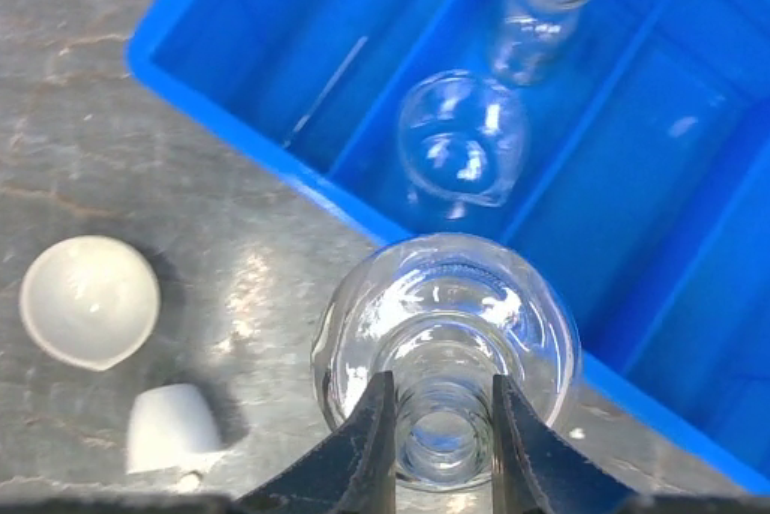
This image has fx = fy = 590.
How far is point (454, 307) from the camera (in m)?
0.16
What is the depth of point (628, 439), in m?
0.34
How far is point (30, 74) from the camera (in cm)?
30.9
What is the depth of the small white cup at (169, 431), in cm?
29.9
